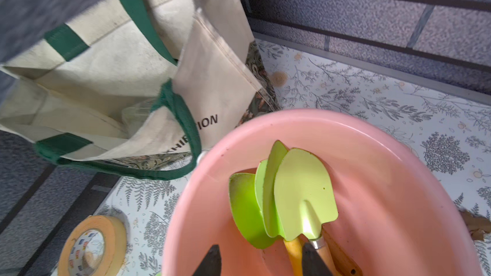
> How much space is there between your fingertips and the tape roll seen at [92, 254]?
[1] 74.0 centimetres
[2] 43.6 centimetres
[3] 25.7 centimetres
2
